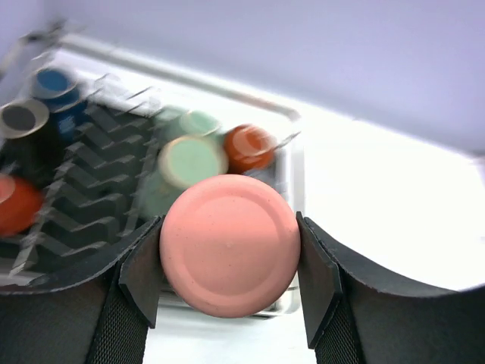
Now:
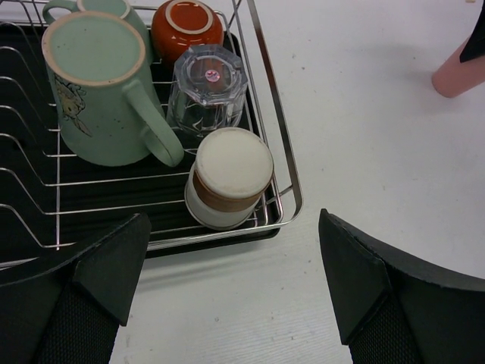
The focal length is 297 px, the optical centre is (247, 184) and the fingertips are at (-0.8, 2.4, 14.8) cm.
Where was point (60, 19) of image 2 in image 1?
[177, 139]
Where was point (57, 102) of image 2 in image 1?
[148, 181]
